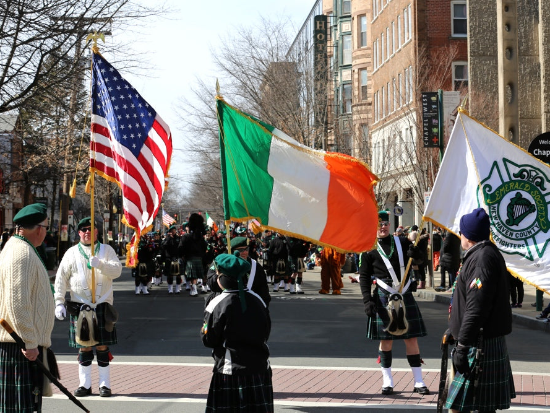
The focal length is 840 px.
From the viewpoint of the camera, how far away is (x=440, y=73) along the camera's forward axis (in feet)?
119

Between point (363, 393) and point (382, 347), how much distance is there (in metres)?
0.56

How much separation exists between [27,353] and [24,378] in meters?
0.26

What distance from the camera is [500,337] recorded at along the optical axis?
20.7 feet

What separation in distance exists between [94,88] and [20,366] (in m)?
4.92

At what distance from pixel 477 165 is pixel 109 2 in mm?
16375

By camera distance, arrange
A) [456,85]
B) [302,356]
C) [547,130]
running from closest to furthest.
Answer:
[302,356]
[547,130]
[456,85]

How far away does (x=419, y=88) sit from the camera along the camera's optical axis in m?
34.0

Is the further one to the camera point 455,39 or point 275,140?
point 455,39

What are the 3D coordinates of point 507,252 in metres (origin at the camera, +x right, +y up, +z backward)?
(2.35, -0.47, -8.50)

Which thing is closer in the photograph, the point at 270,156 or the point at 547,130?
the point at 270,156

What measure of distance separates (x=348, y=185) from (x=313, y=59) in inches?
1594

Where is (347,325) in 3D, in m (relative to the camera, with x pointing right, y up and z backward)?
(1.35, -2.21, -15.70)

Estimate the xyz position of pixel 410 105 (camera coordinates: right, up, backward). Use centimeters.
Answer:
(566, 421, -3523)

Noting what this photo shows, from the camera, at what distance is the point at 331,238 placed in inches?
331

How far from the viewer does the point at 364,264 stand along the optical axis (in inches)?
360

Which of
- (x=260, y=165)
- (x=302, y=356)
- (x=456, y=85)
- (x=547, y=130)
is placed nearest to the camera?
(x=260, y=165)

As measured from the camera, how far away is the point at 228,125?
863 cm

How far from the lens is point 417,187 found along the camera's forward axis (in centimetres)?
3326

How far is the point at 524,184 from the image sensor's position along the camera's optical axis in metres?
8.70

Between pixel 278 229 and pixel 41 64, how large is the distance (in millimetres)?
16670

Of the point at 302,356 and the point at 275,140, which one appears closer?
the point at 275,140

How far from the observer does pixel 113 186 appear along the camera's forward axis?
5904cm
